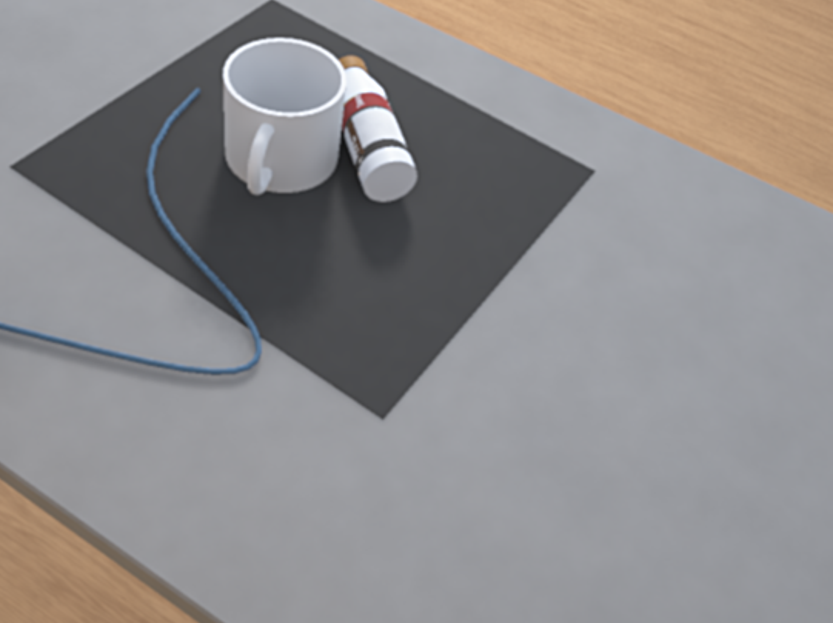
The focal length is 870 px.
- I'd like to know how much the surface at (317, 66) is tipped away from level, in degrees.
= 90
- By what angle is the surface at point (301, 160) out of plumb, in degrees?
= 0
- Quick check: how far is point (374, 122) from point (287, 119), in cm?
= 8.4
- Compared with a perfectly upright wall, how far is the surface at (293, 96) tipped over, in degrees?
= 0
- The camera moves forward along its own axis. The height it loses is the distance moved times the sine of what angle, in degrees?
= 51
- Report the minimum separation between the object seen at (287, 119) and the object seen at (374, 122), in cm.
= 0.4
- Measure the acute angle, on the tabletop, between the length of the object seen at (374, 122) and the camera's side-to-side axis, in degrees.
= 73
